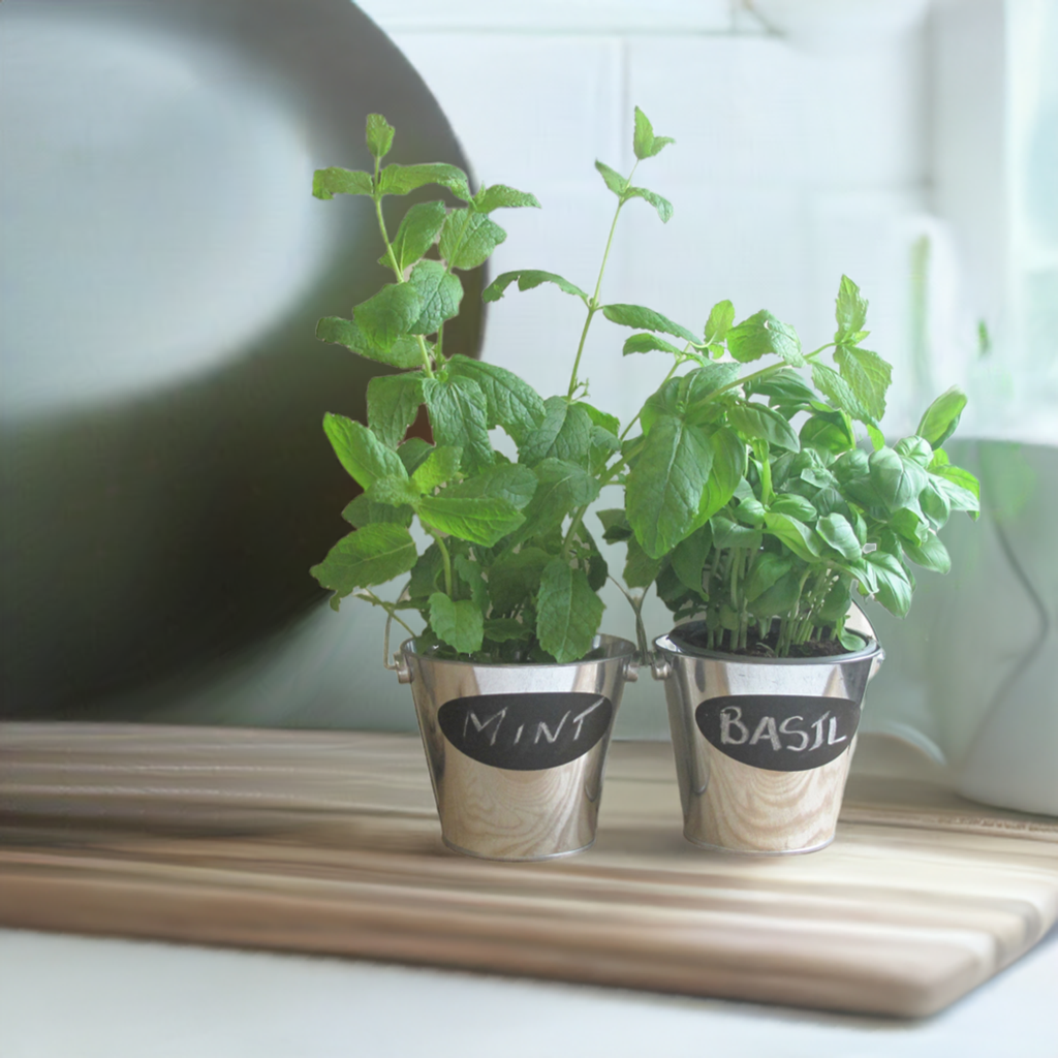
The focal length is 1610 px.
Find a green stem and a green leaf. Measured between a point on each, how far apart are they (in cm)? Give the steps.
Green stem: pixel (598, 289), depth ≈ 75.4 cm
Green leaf: pixel (668, 485), depth ≈ 63.0 cm
Difference in the image plane ≈ 9.7 cm
Depth difference = 75.4 - 63.0 = 12.4 cm
Total distance = √(difference in the image plane² + depth difference²) = √(9.7² + 12.4²) = 15.7 cm
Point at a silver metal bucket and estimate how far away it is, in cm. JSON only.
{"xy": [763, 740], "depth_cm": 68.5}
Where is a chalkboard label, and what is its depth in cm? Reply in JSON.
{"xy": [526, 728], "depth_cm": 67.4}
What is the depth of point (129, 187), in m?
0.833
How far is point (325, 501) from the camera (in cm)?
84.2
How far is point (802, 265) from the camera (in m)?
0.817
